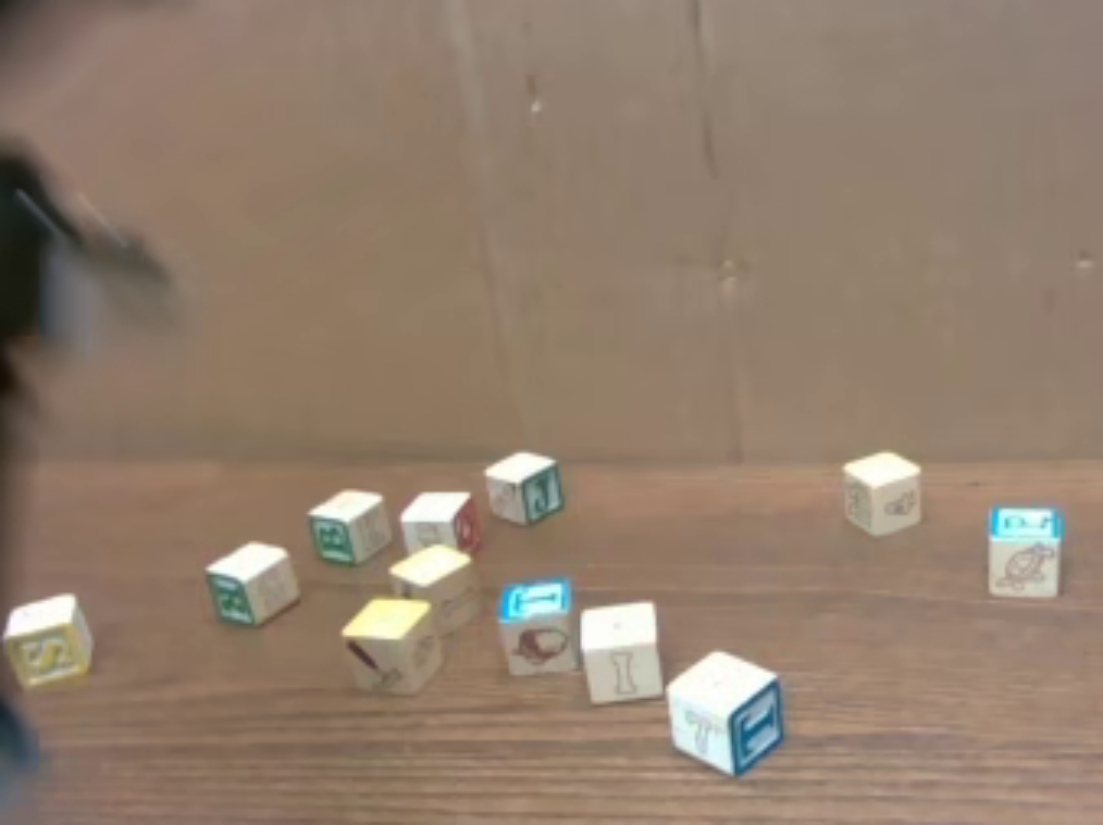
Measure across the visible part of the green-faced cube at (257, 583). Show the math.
Actual size ≈ 4.5 cm
Edge pixels: (212, 606), (291, 566)
Size in pixels = √((291 − 212)² + (606 − 566)²) = 89 px
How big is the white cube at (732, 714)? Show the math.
Actual size ≈ 4.5 cm
Edge pixels: (673, 685), (781, 739)
Size in pixels = √((781 − 673)² + (739 − 685)²) = 121 px
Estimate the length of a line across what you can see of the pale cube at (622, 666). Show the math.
Actual size ≈ 3.8 cm
Edge pixels: (615, 609), (627, 699)
Size in pixels = √((627 − 615)² + (699 − 609)²) = 91 px
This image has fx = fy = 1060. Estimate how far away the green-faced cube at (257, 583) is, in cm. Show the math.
Depth = focal length × actual size / size in pixels = 1060 × 4.5 / 89 = 53.6 cm
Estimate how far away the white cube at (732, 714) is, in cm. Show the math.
Depth = focal length × actual size / size in pixels = 1060 × 4.5 / 121 = 39.4 cm
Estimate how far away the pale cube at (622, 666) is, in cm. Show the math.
Depth = focal length × actual size / size in pixels = 1060 × 3.8 / 91 = 44.3 cm
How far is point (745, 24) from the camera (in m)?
0.55
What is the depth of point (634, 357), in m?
0.65
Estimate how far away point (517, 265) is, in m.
0.64
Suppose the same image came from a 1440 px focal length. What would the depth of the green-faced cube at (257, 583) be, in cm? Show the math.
Depth = focal length × actual size / size in pixels = 1440 × 4.5 / 89 = 72.8 cm
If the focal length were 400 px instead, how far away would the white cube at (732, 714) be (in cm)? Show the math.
Depth = focal length × actual size / size in pixels = 400 × 4.5 / 121 = 14.9 cm
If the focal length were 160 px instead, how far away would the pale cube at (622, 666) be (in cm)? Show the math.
Depth = focal length × actual size / size in pixels = 160 × 3.8 / 91 = 6.7 cm
